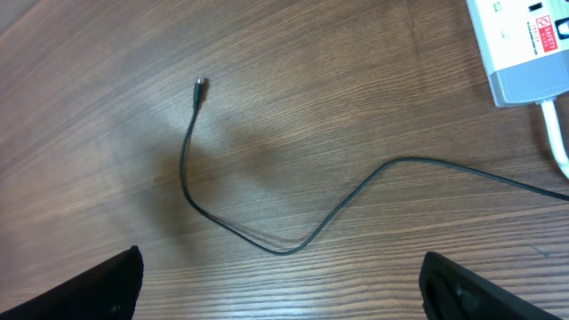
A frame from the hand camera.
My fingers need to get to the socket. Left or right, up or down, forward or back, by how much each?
right: 192 millimetres, up: 60 millimetres, forward: 174 millimetres
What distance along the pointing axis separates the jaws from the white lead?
150 millimetres
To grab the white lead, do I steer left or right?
right
